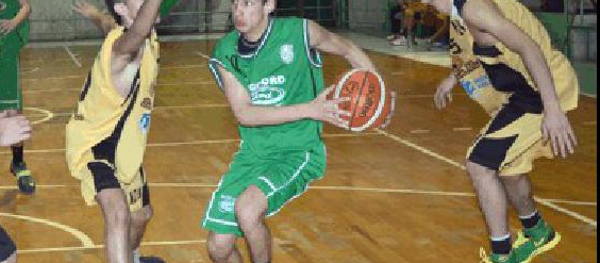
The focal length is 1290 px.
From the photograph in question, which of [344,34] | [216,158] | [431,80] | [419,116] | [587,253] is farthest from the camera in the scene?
[344,34]

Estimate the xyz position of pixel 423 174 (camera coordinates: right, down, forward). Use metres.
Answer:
(0.87, 0.30, 9.21)

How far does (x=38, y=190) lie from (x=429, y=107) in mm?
5540

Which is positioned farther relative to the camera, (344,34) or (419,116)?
(344,34)

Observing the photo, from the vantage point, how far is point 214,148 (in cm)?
1081

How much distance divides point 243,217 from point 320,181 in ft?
13.0

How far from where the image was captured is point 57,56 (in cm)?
2201

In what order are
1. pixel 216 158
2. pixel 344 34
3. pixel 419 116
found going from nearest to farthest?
pixel 216 158
pixel 419 116
pixel 344 34

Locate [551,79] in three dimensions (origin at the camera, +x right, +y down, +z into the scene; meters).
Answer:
(0.99, -0.21, 5.23)

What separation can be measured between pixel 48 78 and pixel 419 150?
8604 mm

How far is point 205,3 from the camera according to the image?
2646 centimetres

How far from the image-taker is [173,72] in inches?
722

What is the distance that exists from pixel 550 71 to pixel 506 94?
466mm

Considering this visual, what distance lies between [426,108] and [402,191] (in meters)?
4.75

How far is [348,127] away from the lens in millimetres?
5112

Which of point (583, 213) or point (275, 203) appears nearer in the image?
point (275, 203)

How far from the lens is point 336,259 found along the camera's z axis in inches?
257

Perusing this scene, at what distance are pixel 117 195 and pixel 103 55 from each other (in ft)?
1.89

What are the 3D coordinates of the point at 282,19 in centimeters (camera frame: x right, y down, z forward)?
(-7, -47, 551)

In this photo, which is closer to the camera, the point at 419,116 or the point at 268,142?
the point at 268,142

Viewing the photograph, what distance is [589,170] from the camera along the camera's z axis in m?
9.17

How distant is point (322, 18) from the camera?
28.0 meters

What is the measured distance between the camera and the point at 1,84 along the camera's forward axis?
29.7ft
